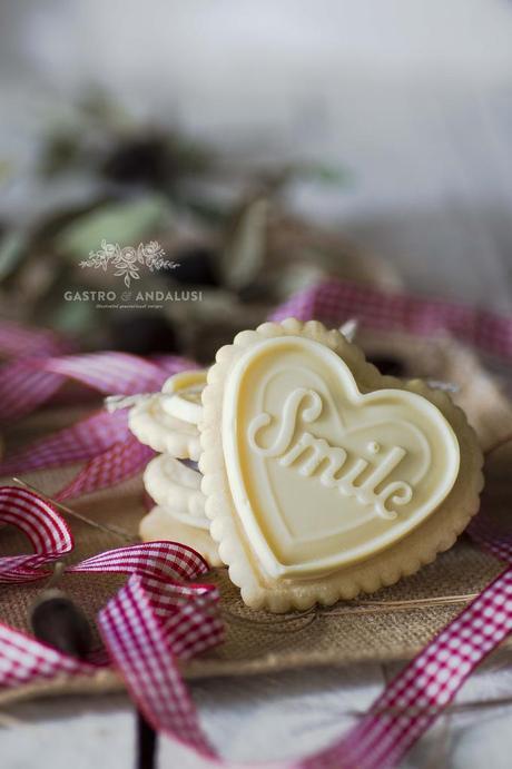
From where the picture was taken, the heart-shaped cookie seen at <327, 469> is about 32.9 cm away.
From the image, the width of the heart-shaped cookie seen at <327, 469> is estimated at 7.0 cm.
